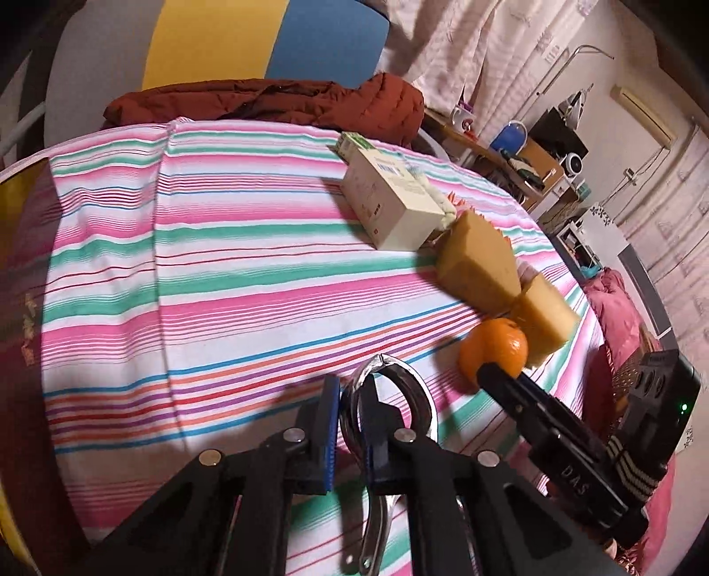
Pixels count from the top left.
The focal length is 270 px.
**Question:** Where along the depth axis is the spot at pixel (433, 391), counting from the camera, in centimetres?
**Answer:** The camera is separated from the spot at pixel (433, 391) by 16.8 centimetres.

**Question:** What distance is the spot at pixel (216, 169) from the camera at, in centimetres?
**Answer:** Looking through the camera, the spot at pixel (216, 169) is about 20.6 centimetres away.

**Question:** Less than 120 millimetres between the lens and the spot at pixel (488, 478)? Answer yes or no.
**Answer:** Yes

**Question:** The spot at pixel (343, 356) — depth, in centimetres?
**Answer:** The spot at pixel (343, 356) has a depth from the camera of 15.8 centimetres.

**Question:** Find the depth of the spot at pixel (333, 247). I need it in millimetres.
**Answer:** The spot at pixel (333, 247) has a depth from the camera of 209 millimetres.

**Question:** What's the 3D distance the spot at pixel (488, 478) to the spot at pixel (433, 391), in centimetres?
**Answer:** The Euclidean distance from the spot at pixel (488, 478) to the spot at pixel (433, 391) measures 11.8 centimetres.

